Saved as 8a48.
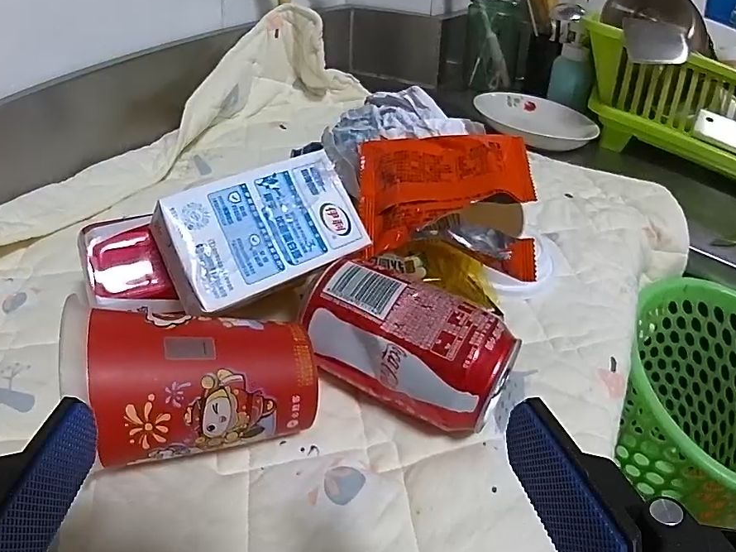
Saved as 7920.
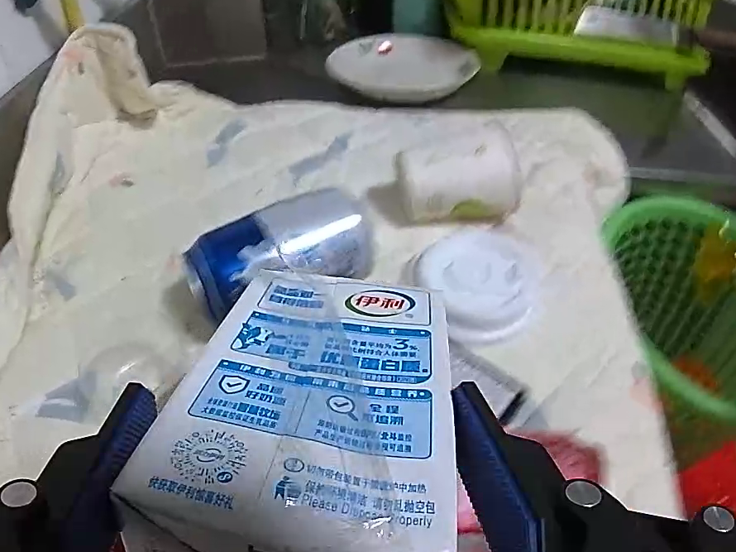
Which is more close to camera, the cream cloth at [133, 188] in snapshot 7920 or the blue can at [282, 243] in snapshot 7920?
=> blue can
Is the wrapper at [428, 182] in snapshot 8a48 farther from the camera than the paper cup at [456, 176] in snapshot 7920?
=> No.
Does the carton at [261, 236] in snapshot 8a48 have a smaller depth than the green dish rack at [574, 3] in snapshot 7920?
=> Yes.
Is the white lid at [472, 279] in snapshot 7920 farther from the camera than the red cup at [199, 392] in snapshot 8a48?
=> Yes.
